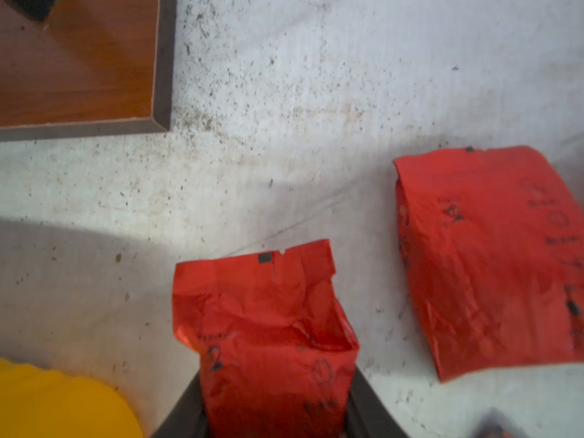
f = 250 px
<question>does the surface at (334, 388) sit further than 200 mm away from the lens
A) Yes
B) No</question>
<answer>B) No</answer>
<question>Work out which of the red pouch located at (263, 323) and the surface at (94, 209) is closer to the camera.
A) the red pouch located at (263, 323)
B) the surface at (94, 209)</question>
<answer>A) the red pouch located at (263, 323)</answer>
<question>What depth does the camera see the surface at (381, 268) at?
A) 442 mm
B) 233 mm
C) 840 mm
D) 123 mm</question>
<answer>D) 123 mm</answer>
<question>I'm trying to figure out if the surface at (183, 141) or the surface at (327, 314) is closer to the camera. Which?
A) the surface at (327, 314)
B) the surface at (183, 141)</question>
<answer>A) the surface at (327, 314)</answer>
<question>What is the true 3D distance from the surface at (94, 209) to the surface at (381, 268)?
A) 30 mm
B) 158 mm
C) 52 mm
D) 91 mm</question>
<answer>B) 158 mm</answer>
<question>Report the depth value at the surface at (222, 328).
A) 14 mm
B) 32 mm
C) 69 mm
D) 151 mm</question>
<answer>C) 69 mm</answer>
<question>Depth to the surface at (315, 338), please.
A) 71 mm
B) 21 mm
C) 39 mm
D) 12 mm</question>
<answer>A) 71 mm</answer>
